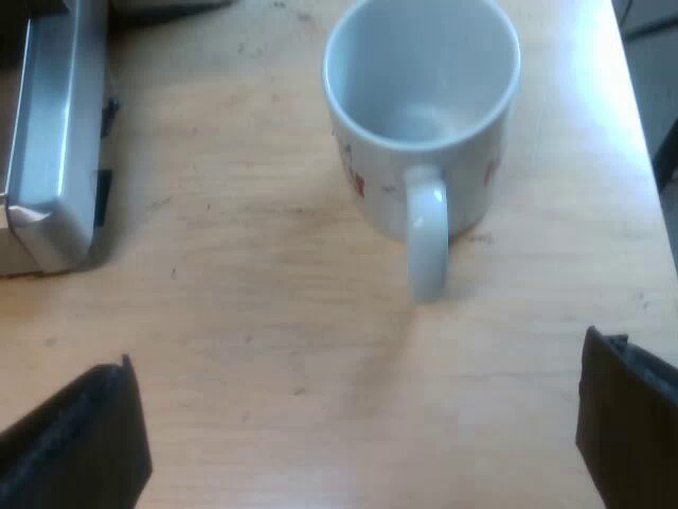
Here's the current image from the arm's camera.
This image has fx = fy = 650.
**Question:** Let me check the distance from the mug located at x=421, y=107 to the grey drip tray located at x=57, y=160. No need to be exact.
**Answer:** Roughly 19 centimetres in a straight line.

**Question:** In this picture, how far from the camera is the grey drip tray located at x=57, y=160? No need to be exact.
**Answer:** Looks like 32 centimetres.

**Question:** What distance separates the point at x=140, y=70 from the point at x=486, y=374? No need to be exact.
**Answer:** Around 28 centimetres.

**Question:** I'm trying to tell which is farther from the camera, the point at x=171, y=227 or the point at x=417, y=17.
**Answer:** The point at x=171, y=227, by depth.

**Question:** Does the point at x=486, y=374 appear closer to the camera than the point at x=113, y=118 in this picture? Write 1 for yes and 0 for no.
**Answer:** 1

